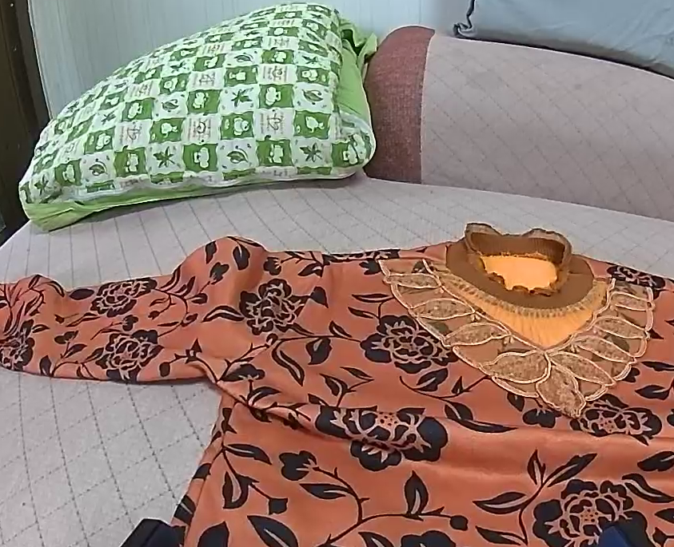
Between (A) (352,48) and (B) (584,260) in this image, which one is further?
(A) (352,48)

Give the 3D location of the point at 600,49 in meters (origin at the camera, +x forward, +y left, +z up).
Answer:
(0.710, -0.434, 0.419)

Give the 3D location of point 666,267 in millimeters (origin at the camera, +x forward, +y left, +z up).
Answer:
(511, -401, 26)

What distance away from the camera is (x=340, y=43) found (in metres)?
0.79

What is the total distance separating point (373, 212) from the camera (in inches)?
25.22

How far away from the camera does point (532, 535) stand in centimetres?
24.3

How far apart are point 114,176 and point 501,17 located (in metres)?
0.67

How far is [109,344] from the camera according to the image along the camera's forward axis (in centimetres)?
42.6

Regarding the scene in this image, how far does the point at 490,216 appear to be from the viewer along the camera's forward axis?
2.023 feet

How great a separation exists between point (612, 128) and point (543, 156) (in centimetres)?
12.8

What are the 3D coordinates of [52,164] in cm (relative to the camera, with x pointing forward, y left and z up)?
(62.6, 41.4, 18.0)

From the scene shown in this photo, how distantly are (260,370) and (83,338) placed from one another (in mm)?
202

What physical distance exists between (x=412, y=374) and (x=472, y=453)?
0.10 metres

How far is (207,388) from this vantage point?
37.9cm

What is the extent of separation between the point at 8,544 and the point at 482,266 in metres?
0.49

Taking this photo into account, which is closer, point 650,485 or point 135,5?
point 650,485

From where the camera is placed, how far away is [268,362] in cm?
37.6

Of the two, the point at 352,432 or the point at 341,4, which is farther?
the point at 341,4

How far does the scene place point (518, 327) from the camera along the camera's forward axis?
1.385 ft

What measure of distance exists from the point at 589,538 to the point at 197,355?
12.19 inches

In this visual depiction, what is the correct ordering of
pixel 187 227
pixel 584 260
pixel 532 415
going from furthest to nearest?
pixel 187 227, pixel 584 260, pixel 532 415

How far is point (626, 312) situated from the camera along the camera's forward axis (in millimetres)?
434

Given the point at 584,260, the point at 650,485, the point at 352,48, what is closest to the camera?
the point at 650,485
